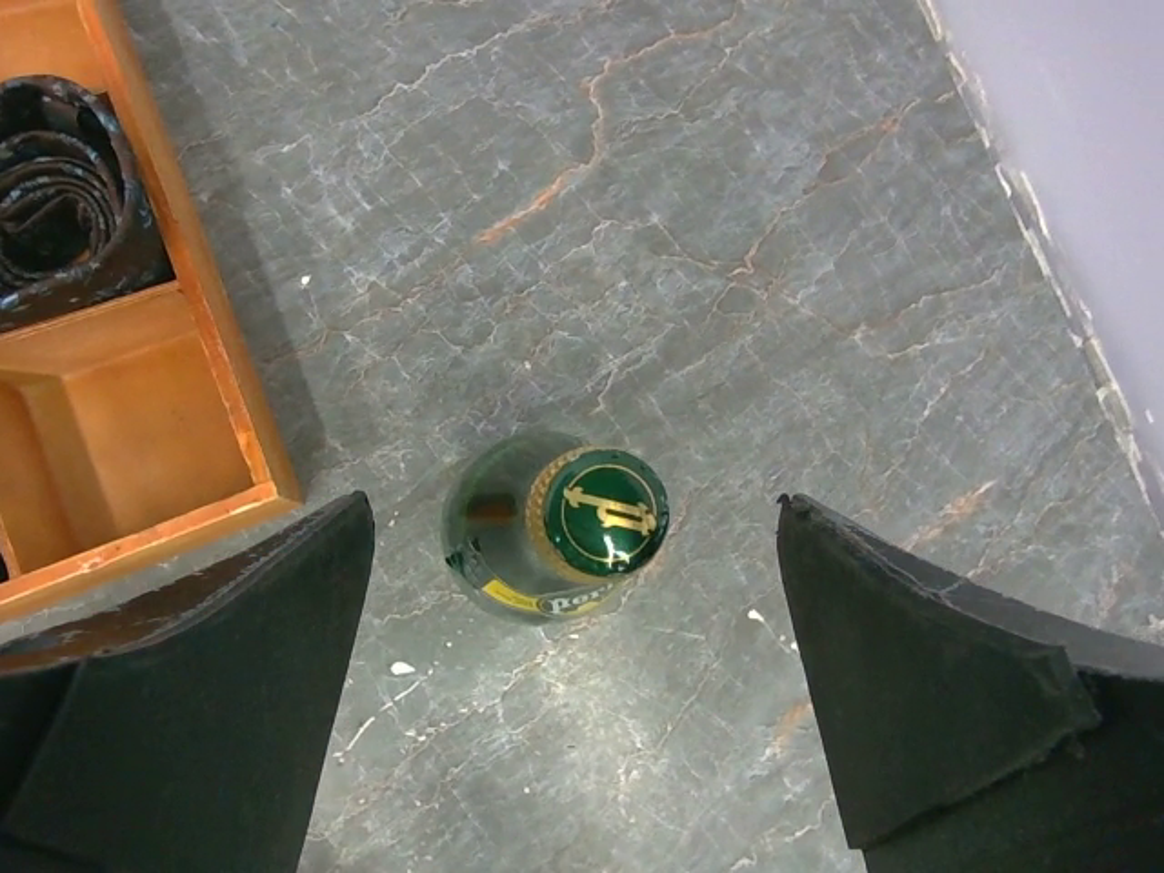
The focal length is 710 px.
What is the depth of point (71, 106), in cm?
25.3
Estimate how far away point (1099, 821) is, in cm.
6.3
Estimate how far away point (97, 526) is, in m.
0.29
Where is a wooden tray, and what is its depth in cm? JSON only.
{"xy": [142, 453], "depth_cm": 29.3}
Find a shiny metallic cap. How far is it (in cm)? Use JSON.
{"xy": [595, 510], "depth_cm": 13.5}
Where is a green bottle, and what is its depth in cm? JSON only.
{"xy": [555, 517], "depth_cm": 13.4}
